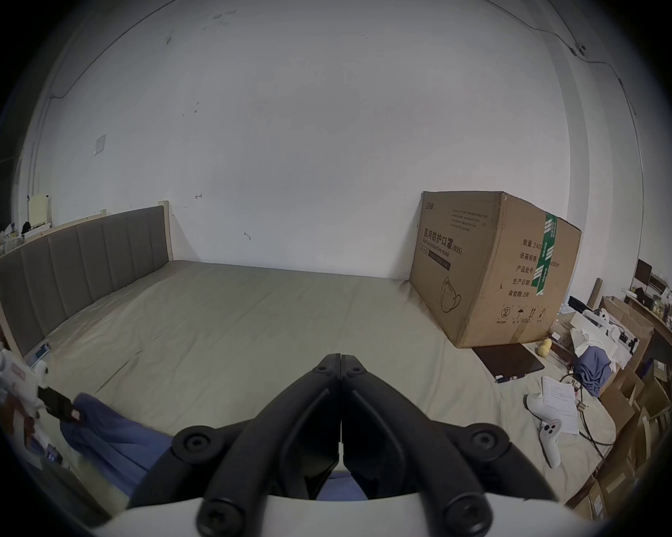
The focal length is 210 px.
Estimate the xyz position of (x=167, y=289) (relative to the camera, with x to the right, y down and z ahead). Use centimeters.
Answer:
(-75.2, 9.3, 72.3)

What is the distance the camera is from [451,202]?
2.311 ft

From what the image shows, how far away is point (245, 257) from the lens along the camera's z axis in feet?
3.668

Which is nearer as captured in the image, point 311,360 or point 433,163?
point 311,360

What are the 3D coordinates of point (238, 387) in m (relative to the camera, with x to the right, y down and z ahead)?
(-0.216, 0.261, 0.375)

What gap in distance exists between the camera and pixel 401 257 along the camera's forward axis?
1.116 meters

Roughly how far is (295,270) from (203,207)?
669 millimetres

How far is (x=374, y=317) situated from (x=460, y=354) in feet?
1.073

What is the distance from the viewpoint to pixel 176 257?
1.112 metres

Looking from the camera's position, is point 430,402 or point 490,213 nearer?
point 430,402

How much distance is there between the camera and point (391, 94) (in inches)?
32.05

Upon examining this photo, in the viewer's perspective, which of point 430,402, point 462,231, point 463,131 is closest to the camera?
point 430,402

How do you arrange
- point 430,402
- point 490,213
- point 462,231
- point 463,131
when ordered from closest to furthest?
point 430,402, point 490,213, point 462,231, point 463,131

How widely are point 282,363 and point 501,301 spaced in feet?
2.175

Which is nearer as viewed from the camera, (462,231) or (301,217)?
(462,231)

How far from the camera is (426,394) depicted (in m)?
0.396

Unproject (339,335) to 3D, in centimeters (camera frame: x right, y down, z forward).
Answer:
(1.1, 20.4, 60.8)

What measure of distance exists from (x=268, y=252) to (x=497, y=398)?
1171 mm

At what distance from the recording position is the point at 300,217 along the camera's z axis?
105.0 centimetres

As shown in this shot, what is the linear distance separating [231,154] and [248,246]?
53.5 cm

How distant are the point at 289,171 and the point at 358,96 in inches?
21.64

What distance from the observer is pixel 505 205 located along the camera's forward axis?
419 millimetres

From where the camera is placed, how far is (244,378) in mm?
404
